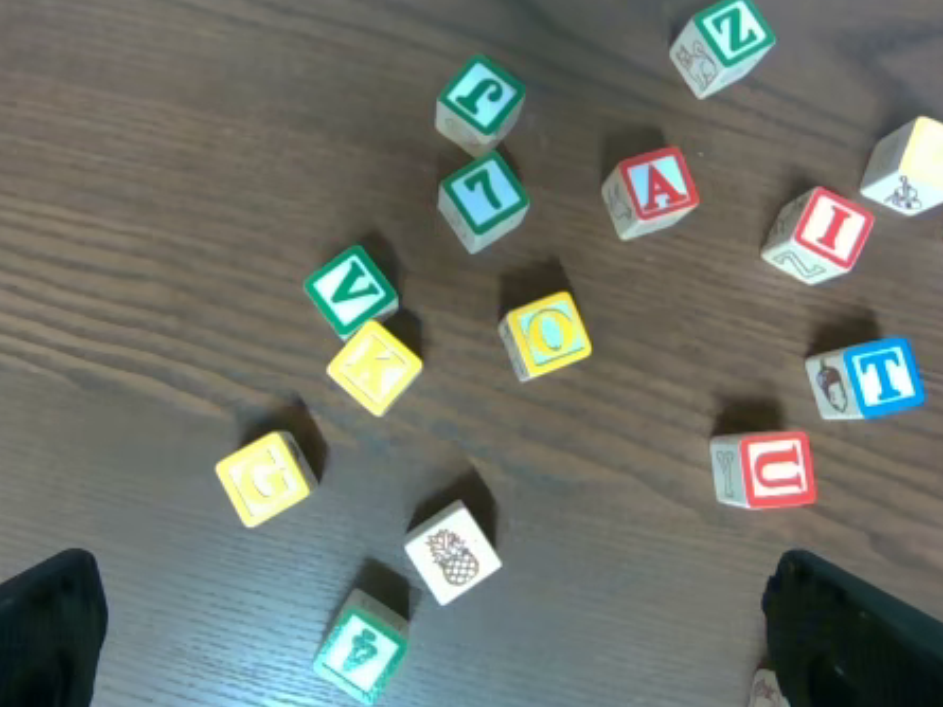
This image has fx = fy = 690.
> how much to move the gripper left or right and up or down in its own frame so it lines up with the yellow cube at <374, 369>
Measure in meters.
To line the gripper up with the yellow cube at <374, 369> in its own frame, it should move 0.023 meters left and 0.064 meters down.
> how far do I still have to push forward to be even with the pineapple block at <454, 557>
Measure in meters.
0.145 meters from the fingertips.
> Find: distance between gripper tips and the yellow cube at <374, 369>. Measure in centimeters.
The fingertips are 19.8 centimeters from the yellow cube at <374, 369>.
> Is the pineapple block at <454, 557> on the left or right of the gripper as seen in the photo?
Pretty sure it's right.
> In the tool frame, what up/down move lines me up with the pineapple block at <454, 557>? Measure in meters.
The up/down move of the end effector in its own frame that lines it up with the pineapple block at <454, 557> is 0.129 meters down.
